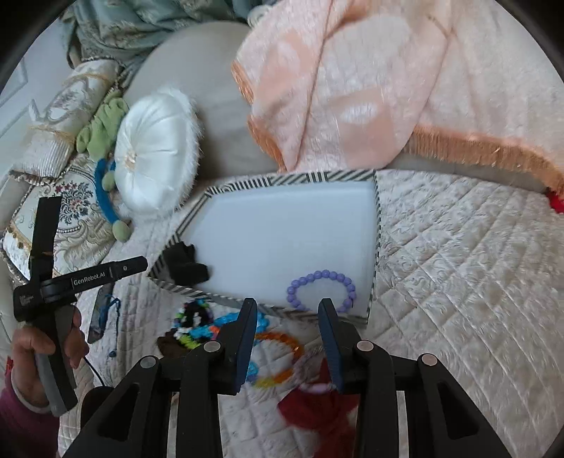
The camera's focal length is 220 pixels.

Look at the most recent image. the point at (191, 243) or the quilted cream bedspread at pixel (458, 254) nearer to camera Closer: the quilted cream bedspread at pixel (458, 254)
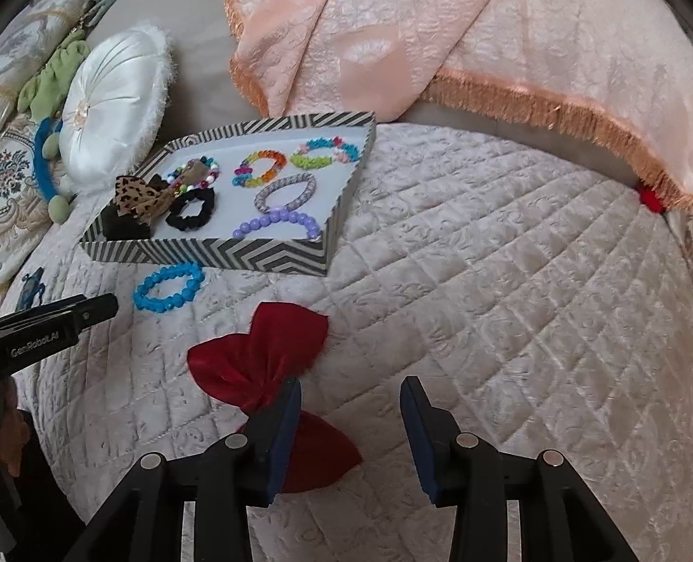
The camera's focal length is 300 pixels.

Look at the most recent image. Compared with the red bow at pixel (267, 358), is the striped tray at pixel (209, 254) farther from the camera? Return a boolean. True
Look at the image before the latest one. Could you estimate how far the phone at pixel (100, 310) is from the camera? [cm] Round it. Depth: 34 cm.
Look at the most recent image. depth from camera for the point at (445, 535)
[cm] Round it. I'd estimate 10 cm.
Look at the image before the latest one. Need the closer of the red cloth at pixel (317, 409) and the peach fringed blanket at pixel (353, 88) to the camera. The red cloth is nearer.
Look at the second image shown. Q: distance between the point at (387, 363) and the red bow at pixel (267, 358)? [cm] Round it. Around 7 cm, point to point.
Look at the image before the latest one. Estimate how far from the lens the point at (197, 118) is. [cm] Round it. I'd say 43 cm.
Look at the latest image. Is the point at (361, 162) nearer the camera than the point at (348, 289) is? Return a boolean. False
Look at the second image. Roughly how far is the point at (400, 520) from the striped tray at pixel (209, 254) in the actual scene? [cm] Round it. Roughly 21 cm.
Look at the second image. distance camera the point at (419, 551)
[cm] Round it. 9 cm or so.
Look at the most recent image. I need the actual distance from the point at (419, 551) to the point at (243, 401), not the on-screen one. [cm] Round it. Approximately 12 cm.
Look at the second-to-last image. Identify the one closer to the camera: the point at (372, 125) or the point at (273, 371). The point at (273, 371) is in front.
